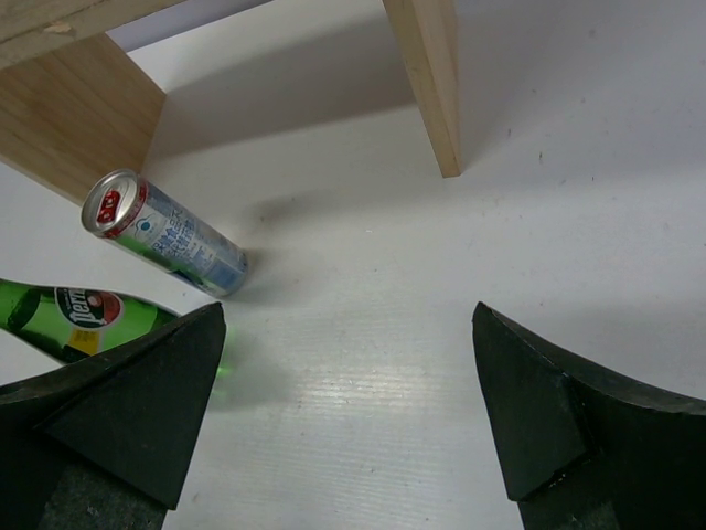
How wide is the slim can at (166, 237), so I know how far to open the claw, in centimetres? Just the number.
5.0
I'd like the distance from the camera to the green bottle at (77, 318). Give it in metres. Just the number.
0.275
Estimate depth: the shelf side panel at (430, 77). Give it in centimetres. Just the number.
27.3
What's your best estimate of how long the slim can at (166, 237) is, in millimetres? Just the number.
139
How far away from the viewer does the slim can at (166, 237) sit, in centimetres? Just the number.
31.7
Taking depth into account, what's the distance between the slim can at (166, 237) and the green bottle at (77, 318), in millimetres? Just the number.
78
